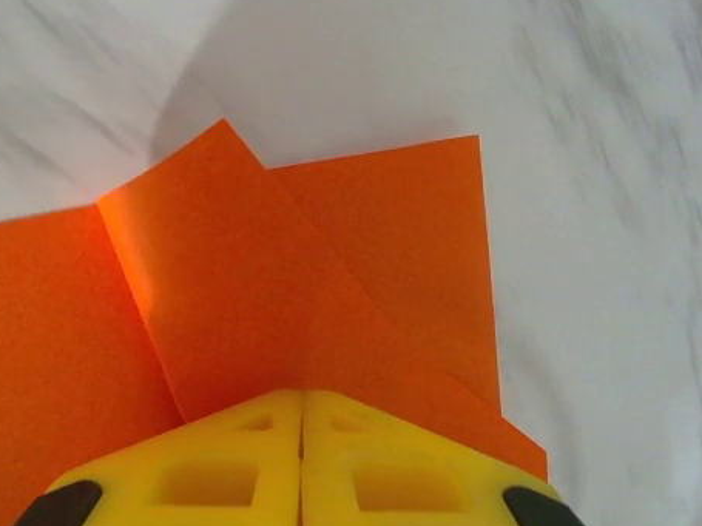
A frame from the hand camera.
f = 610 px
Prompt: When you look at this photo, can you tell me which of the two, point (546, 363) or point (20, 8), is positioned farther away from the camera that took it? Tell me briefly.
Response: Of point (546, 363) and point (20, 8), the more distant from the viewpoint is point (546, 363).

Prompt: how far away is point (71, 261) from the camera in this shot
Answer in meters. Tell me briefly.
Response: From the viewpoint of this photo, point (71, 261) is 0.070 m away.

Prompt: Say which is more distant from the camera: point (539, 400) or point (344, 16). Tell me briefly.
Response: When point (539, 400) and point (344, 16) are compared by camera distance, the farther is point (539, 400).

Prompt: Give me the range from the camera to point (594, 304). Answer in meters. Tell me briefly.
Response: Along the camera's viewing axis, point (594, 304) is 0.157 m out.

